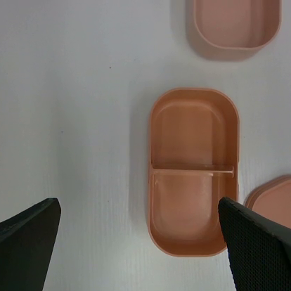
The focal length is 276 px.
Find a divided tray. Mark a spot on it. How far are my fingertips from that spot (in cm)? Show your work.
Where the fingertips would meet: at (136, 204), depth ≈ 14.9 cm
Divided tray: at (193, 172), depth ≈ 32.6 cm
Forward = object depth - fingertip depth = 32.6 - 14.9 = 17.7 cm
Right of the fingertips ≈ 6.9 cm
Down from the fingertips ≈ -1.5 cm
Total distance = √(forward² + right² + down²) = √(17.7² + 6.9² + (-1.5)²) = 19.1 cm
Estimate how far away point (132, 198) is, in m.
0.344
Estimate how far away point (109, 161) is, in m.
0.344
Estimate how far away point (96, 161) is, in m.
0.343
